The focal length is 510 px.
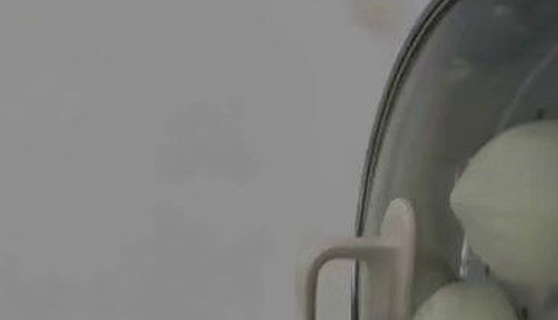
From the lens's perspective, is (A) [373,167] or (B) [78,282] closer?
(A) [373,167]

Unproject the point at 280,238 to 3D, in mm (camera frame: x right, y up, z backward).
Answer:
(1, -82, -525)

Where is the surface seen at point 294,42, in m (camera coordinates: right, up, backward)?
(0.014, 0.124, -0.562)

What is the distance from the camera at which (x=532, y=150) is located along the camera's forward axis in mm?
237

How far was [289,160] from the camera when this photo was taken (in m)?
0.543

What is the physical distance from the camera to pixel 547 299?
0.903ft

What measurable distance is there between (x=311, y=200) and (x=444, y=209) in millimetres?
225

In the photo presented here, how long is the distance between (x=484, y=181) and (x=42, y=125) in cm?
40.9

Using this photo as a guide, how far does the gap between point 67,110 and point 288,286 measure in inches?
11.22

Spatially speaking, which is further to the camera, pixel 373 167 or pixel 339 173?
pixel 339 173

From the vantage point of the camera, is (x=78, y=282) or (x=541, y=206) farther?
(x=78, y=282)

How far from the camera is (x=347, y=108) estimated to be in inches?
22.01

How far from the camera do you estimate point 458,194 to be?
25.6 cm

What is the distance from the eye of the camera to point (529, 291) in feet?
0.944

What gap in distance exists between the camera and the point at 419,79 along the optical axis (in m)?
0.297

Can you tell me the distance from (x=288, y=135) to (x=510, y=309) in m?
0.298

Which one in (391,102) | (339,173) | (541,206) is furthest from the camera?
(339,173)

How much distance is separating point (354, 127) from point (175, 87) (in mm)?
193

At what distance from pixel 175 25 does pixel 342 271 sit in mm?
302

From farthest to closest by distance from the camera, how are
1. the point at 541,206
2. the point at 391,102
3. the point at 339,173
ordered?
1. the point at 339,173
2. the point at 391,102
3. the point at 541,206

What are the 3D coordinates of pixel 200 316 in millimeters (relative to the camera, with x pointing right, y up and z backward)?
(-80, -157, -496)

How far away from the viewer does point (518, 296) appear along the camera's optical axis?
296 millimetres

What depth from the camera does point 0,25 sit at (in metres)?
0.484
